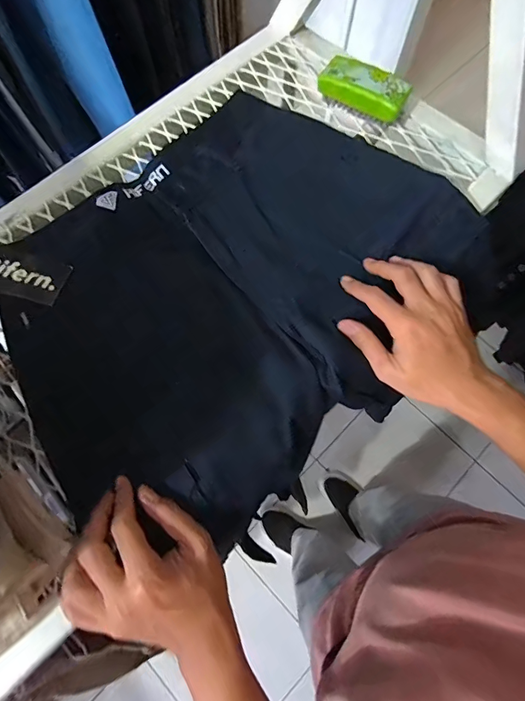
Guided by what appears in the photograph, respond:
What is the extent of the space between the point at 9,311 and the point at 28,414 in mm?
109

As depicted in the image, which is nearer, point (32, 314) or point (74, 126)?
point (32, 314)

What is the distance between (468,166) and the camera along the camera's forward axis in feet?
1.59

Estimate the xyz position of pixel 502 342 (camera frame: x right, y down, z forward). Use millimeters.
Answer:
(826, -28, 1384)

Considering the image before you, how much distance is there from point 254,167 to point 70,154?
3.457 feet

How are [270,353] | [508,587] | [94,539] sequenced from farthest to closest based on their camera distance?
[270,353] > [94,539] > [508,587]

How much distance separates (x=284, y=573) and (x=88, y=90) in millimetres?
1580

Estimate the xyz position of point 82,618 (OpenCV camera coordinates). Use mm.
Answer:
(-138, 205, 312)

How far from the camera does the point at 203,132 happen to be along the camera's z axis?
497mm

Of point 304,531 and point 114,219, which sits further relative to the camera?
point 304,531

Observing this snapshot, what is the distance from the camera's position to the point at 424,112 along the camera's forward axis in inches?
19.86

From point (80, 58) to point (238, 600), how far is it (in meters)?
1.62

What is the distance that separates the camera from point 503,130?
43.6cm

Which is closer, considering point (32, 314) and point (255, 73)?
point (32, 314)

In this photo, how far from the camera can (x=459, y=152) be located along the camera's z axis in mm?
492

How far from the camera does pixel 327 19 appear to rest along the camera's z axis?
113.5cm

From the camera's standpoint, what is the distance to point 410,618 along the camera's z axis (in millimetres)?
324

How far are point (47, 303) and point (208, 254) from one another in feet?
0.56

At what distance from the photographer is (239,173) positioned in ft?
1.53

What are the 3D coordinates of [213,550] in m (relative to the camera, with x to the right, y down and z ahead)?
(-0.042, 0.172, 0.350)

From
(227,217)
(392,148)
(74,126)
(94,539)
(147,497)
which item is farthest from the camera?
(74,126)

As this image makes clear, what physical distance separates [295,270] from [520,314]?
119.4 centimetres

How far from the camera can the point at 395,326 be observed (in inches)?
14.82
